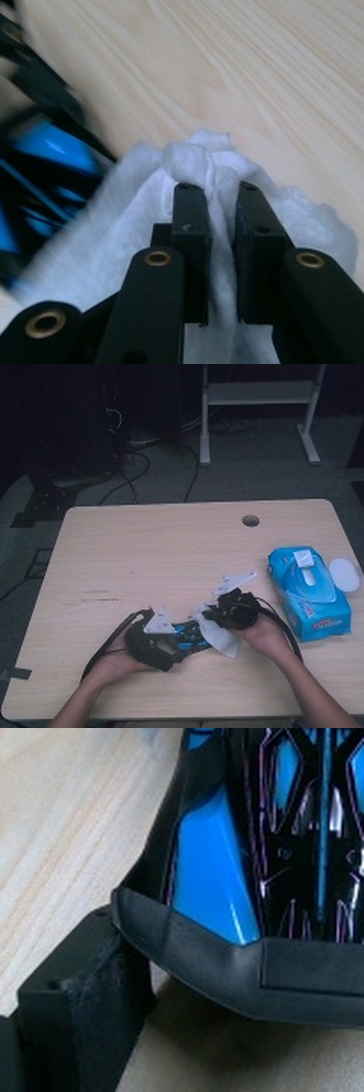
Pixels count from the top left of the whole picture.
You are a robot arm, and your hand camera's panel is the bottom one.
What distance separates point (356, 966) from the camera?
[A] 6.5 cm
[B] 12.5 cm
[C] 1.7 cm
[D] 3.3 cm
[A]
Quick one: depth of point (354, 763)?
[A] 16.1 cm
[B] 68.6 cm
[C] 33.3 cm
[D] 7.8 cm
[D]
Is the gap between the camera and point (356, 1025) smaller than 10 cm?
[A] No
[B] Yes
[B]
